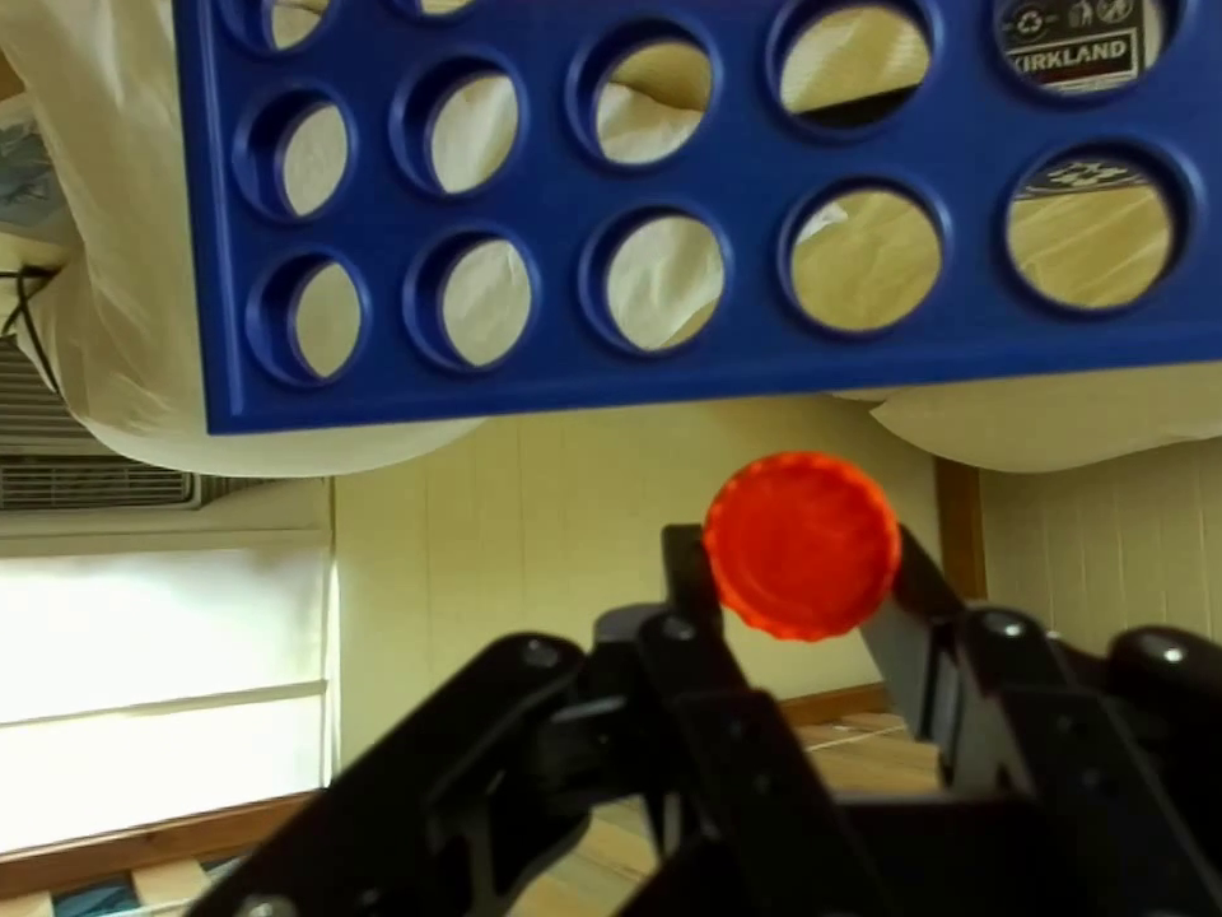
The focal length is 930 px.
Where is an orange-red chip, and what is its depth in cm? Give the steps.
Position in the image: (802, 536)
Opposite edges: (712, 572), (895, 519)
Size in the image = √((895 - 712)² + (572 - 519)²) = 191 px
True size ≈ 3.1 cm
Depth = focal length × true size / size in the image = 930 × 3.1 / 191 = 15.1 cm
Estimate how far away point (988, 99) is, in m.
0.142
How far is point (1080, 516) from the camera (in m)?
1.873
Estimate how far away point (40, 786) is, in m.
1.137
